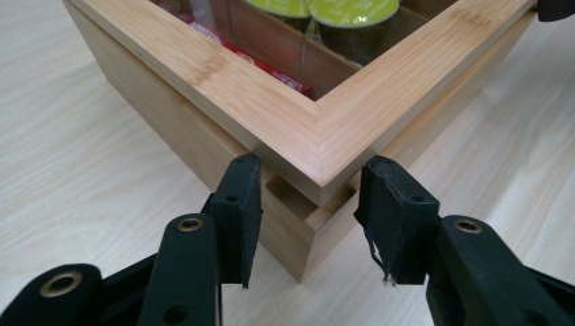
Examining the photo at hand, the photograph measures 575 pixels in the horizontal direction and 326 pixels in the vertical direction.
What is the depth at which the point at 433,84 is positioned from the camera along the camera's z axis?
0.107m

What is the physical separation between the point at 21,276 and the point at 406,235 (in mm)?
198

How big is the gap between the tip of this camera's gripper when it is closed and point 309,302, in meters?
0.078

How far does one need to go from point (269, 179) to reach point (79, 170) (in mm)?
168

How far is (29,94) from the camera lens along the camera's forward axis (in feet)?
0.782

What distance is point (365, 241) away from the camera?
0.574 ft

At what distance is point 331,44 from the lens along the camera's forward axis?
0.573 feet

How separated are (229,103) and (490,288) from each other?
0.270 feet

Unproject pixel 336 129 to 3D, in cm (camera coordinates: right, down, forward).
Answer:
(1.5, -1.0, 9.1)

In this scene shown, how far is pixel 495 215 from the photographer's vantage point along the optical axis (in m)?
0.186

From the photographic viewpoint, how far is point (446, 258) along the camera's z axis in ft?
0.210

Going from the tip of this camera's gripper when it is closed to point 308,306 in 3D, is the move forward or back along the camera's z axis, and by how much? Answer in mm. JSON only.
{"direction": "forward", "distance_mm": 40}

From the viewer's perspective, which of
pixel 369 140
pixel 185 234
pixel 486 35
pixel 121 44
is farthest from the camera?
pixel 121 44

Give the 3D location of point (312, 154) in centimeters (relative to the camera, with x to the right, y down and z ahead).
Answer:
(0.7, -0.3, 8.6)

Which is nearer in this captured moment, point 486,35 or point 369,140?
point 369,140

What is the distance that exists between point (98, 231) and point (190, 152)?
0.072 metres

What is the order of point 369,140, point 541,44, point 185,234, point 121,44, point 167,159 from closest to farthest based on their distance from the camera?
point 185,234 → point 369,140 → point 121,44 → point 167,159 → point 541,44

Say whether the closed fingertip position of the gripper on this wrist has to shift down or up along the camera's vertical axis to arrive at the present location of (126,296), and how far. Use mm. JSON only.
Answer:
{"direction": "down", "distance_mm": 22}

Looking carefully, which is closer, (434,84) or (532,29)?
(434,84)

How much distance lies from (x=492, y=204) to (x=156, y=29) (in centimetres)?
21.9

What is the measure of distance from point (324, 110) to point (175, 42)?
73mm

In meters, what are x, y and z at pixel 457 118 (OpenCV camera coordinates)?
(0.136, -0.035, 0.234)

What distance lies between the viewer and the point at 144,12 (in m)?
0.142

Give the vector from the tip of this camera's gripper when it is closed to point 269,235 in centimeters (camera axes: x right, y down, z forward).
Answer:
(-1.8, 2.7, 2.8)

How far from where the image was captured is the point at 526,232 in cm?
18.0

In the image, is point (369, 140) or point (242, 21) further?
point (242, 21)

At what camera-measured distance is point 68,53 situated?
0.885 feet
